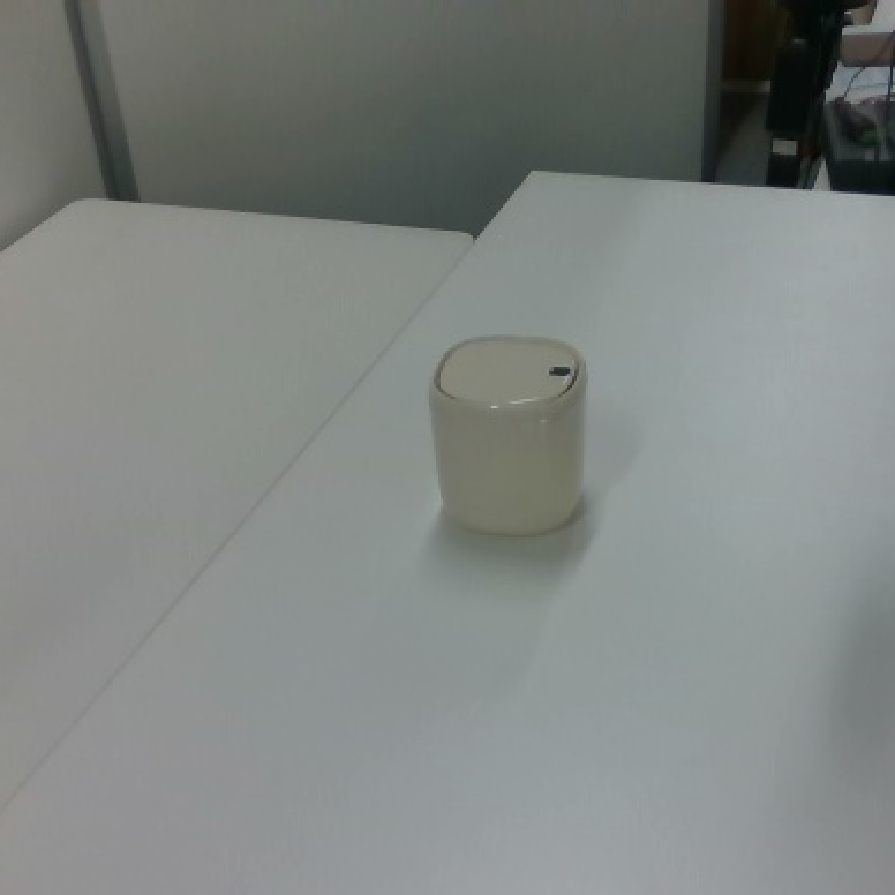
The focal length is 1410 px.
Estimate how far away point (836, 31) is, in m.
0.962
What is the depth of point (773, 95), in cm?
92.2
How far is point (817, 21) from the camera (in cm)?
92.0
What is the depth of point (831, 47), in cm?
94.2
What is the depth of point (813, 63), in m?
0.904
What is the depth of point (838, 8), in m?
0.914
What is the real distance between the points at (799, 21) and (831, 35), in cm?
5.2
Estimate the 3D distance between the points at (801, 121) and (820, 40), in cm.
5.5
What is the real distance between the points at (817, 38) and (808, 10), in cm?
1.9
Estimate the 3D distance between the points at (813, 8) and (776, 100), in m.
0.062
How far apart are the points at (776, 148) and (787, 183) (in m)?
0.026
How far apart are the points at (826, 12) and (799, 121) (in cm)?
7.0
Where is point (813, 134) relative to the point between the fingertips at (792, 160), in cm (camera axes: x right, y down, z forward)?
2.2, -2.6, 2.7
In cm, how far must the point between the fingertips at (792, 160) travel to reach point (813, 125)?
4.5
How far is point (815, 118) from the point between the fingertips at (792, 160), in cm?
4.7
